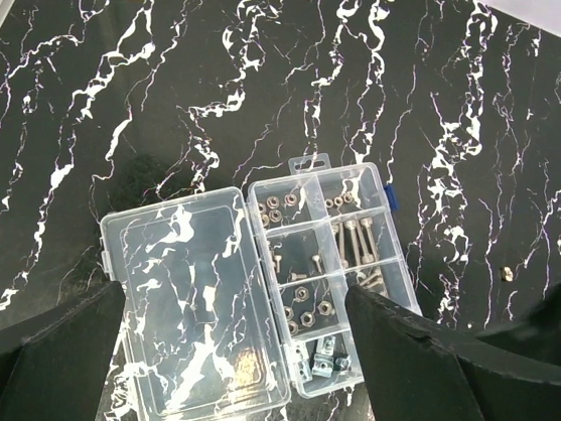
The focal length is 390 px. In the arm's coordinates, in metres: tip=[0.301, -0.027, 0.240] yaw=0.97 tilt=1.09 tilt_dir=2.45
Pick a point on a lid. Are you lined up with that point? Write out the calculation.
Lid: at (201, 336)
Spot straight below the gripper: (194, 316)
Error right in the image ≈ 0.008 m
Error up in the image ≈ -0.019 m
Image right, in the arm's axes = (cos(yaw), sin(yaw)) = (cos(0.97), sin(0.97)) = (0.565, 0.825)
Image up, in the arm's axes = (-sin(yaw), cos(yaw)) = (-0.825, 0.565)
Move = error right × image right + error up × image up = 0.008 × (0.565, 0.825) + (-0.019) × (-0.825, 0.565) = (0.020, -0.004) m
Goal = tip + move = (0.301, -0.027) + (0.020, -0.004) = (0.321, -0.031) m
Length of the move = √(0.020² + (-0.004)²) = 0.02040 m
Lined up (within 0.02 m)? 0.02040 ≥ 0.02, so no
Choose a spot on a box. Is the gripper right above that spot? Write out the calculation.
Box: at (229, 324)
Spot straight below the gripper: (194, 316)
Error right in the image ≈ 0.033 m
Error up in the image ≈ -0.008 m
Image right, in the arm's axes = (cos(yaw), sin(yaw)) = (cos(0.97), sin(0.97)) = (0.565, 0.825)
Image up, in the arm's axes = (-sin(yaw), cos(yaw)) = (-0.825, 0.565)
Move = error right × image right + error up × image up = 0.033 × (0.565, 0.825) + (-0.008) × (-0.825, 0.565) = (0.025, 0.023) m
Goal = tip + move = (0.301, -0.027) + (0.025, 0.023) = (0.326, -0.004) m
Length of the move = √(0.025² + 0.023²) = 0.034 m
Lined up (within 0.02 m)? 0.034 ≥ 0.02, so no
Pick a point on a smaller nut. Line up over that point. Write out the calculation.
Smaller nut: at (306, 317)
Spot straight below the gripper: (194, 316)
Error right in the image ≈ 0.110 m
Error up in the image ≈ 0.000 m
Image right, in the arm's axes = (cos(yaw), sin(yaw)) = (cos(0.97), sin(0.97)) = (0.565, 0.825)
Image up, in the arm's axes = (-sin(yaw), cos(yaw)) = (-0.825, 0.565)
Move = error right × image right + error up × image up = 0.110 × (0.565, 0.825) + 0.000 × (-0.825, 0.565) = (0.062, 0.091) m
Goal = tip + move = (0.301, -0.027) + (0.062, 0.091) = (0.363, 0.064) m
Length of the move = √(0.062² + 0.091²) = 0.110 m
Lined up to begin with (within 0.02 m)? 0.110 ≥ 0.02, so no
